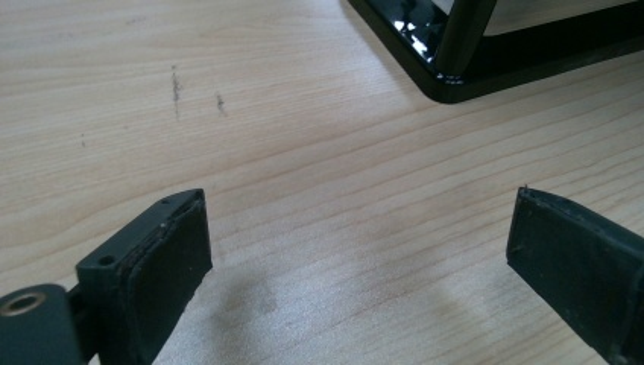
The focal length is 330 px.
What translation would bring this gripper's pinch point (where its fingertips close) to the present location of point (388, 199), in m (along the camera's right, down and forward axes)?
(0.017, 0.000, 0.022)

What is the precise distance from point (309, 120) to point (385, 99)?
0.041 m

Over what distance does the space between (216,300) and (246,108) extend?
0.093 m

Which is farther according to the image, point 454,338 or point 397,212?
point 397,212

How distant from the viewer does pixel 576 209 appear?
0.251 feet

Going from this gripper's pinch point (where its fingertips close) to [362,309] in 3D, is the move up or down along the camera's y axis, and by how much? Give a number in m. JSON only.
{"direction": "down", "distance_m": 0.035}

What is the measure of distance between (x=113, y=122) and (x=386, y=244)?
0.462 ft

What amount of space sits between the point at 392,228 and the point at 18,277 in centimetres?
13.7

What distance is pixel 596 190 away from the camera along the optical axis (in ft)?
0.453

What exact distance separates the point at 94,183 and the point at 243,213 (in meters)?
0.067

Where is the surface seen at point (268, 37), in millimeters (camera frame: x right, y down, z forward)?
(-33, -88, 199)

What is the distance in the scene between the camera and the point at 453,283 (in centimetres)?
11.6

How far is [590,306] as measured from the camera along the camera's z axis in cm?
6.9

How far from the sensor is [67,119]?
0.526 ft

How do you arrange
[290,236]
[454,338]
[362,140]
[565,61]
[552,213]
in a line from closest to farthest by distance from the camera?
[552,213] → [454,338] → [290,236] → [362,140] → [565,61]

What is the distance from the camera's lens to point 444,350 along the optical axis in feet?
0.343

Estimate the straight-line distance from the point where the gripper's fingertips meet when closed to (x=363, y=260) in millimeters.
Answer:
23

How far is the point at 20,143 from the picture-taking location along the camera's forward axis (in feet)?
0.496

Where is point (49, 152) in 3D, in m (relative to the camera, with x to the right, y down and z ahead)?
(-0.124, -0.014, 0.149)

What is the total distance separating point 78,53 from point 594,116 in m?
0.281

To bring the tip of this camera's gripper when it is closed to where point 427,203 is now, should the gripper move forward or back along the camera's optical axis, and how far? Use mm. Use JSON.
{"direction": "forward", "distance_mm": 21}

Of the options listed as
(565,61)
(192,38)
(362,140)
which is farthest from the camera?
(192,38)

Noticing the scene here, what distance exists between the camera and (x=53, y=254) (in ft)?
0.400

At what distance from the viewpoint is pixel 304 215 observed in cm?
13.2

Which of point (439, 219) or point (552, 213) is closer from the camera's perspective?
point (552, 213)

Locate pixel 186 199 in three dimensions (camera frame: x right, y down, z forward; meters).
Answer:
(-0.034, 0.004, 0.082)

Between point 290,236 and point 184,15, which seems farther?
point 184,15
